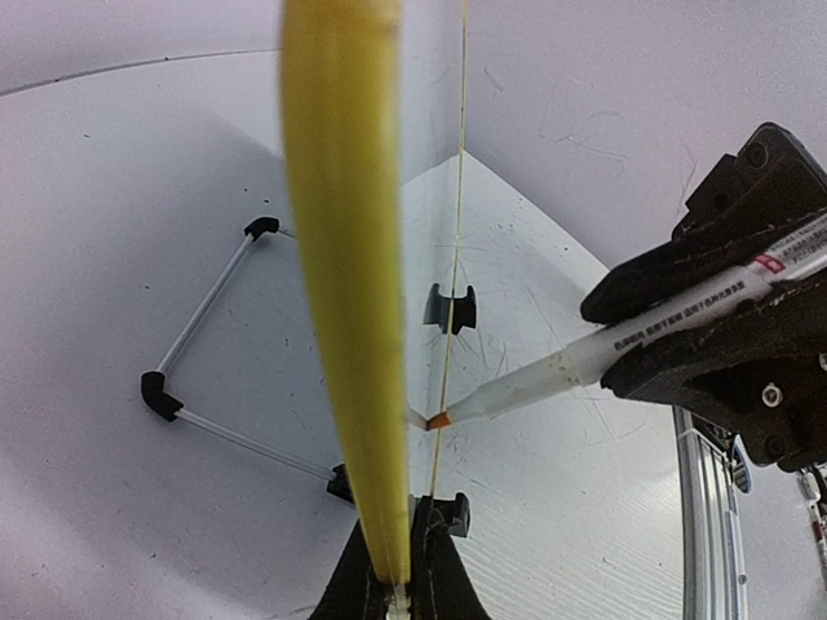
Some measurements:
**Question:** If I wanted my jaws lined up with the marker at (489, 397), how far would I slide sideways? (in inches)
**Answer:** Right: 0.8 in

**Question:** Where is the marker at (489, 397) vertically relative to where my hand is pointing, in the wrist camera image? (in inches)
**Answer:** Up: 1.0 in

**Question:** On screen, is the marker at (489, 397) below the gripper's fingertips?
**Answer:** No

